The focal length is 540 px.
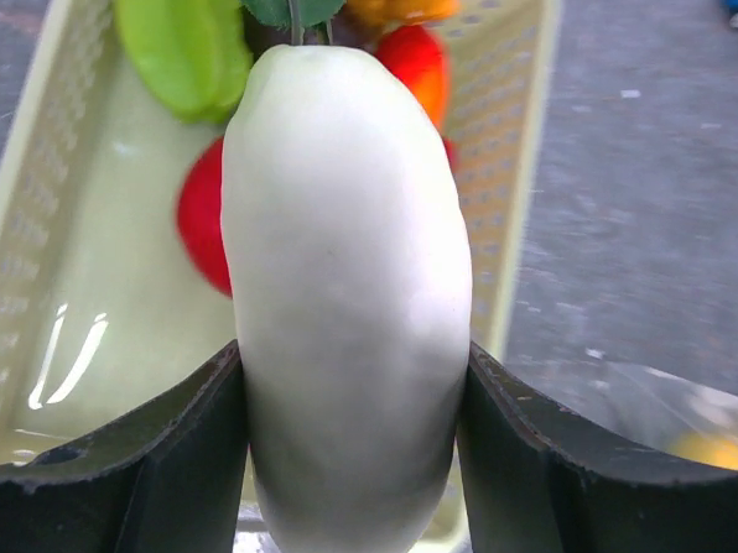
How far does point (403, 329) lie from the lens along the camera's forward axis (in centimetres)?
10.3

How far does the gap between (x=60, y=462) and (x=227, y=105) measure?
0.199m

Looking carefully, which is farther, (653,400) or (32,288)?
(653,400)

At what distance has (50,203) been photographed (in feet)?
0.720

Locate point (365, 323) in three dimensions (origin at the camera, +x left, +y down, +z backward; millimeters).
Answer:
(1, 9, -101)

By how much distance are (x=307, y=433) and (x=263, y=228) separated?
0.043 meters

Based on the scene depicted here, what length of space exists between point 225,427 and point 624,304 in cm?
37.1

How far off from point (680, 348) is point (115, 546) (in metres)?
0.464

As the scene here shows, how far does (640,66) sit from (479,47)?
18.3 cm

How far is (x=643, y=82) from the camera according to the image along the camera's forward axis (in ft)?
1.391

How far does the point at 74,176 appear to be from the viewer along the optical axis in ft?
0.799

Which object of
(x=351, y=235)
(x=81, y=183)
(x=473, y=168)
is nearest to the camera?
(x=351, y=235)

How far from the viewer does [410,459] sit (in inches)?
4.46

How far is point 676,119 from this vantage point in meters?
0.439

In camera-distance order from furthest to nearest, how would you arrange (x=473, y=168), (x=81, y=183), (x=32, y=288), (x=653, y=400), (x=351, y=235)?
1. (x=653, y=400)
2. (x=473, y=168)
3. (x=81, y=183)
4. (x=32, y=288)
5. (x=351, y=235)

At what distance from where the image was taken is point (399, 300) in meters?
0.101

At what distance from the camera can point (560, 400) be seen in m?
0.374

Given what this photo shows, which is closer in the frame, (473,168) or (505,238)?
(505,238)

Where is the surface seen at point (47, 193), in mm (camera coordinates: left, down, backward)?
(130, -33, -213)

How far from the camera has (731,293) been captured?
1.511 feet

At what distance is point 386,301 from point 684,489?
2.46 inches

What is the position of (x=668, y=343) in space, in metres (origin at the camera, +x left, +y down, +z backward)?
(-0.236, 0.053, -0.424)

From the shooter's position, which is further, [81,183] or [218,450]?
[81,183]
